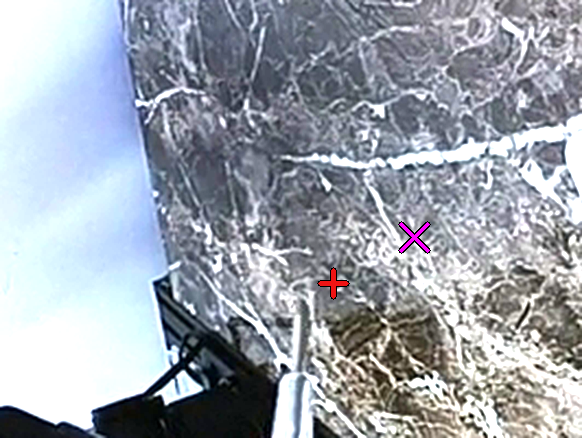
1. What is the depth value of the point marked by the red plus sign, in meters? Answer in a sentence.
The photo places the point marked by the red plus sign at a depth of 0.420 m.
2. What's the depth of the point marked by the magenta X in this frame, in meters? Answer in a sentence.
The distance between the lens and the point marked by the magenta X is 0.341 m.
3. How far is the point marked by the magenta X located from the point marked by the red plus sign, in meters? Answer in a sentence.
The straight-line distance between the point marked by the magenta X and the point marked by the red plus sign is 0.089 m.
